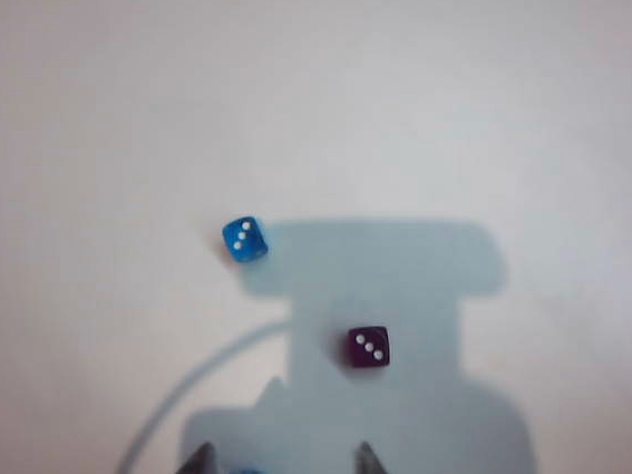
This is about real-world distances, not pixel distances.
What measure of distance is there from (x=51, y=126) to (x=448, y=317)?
0.511 ft

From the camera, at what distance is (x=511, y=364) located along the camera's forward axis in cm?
15.8

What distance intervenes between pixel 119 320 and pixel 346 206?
0.084m

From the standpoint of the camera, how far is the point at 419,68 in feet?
0.600

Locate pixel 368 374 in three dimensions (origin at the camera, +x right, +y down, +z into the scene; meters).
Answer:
(0.017, 0.044, 0.161)

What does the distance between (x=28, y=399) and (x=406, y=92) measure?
0.537ft

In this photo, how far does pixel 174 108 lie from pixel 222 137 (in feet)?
0.070

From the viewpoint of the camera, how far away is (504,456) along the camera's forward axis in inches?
6.01

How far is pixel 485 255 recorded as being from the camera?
6.55 inches

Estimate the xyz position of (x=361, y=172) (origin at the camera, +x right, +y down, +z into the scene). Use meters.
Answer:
(0.016, -0.022, 0.176)

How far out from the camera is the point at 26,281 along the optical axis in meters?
0.176

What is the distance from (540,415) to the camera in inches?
6.08

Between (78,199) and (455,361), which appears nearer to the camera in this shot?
(455,361)

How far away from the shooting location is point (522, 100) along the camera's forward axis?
177 mm

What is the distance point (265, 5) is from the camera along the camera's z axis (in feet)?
0.633

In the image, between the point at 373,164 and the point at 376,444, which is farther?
the point at 373,164

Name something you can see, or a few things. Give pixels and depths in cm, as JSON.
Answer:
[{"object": "purple die", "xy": [369, 348], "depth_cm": 15.0}]
